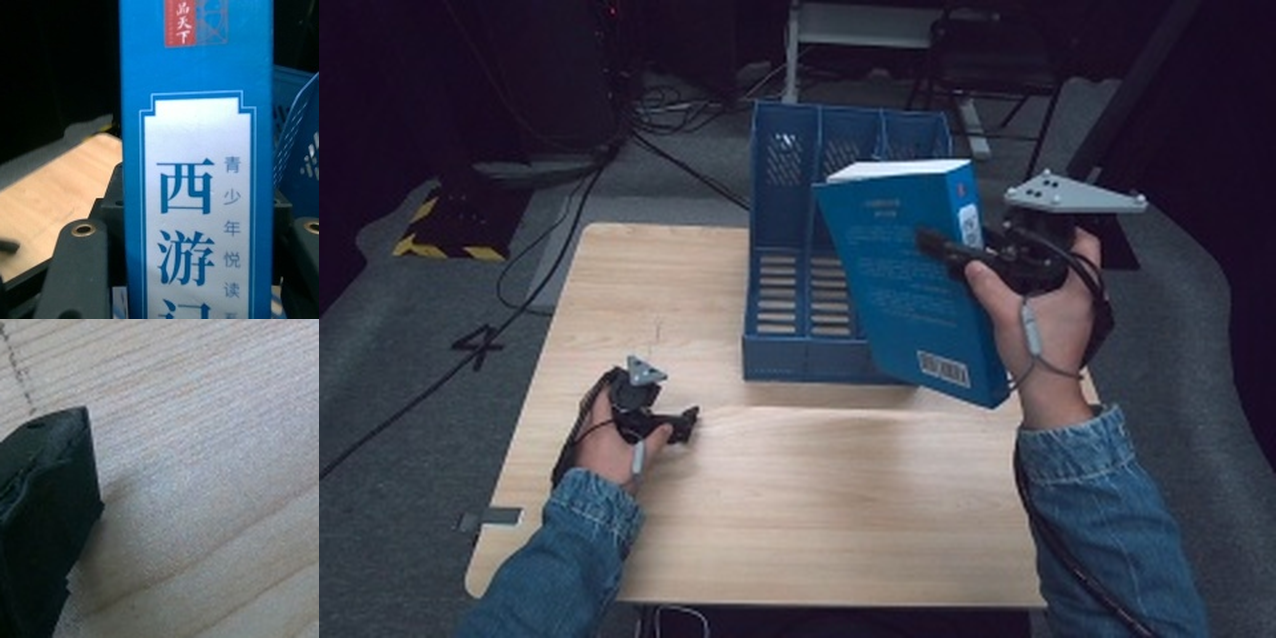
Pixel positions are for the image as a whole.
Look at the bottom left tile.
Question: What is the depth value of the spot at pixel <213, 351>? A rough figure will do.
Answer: About 12 cm from the camera.

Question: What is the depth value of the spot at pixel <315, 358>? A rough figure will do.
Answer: About 11 cm from the camera.

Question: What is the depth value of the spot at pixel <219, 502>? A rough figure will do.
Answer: About 10 cm from the camera.

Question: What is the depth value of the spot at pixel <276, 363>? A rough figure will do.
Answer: About 11 cm from the camera.

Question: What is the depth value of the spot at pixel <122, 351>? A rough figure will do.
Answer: About 12 cm from the camera.

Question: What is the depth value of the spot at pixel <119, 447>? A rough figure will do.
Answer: About 11 cm from the camera.

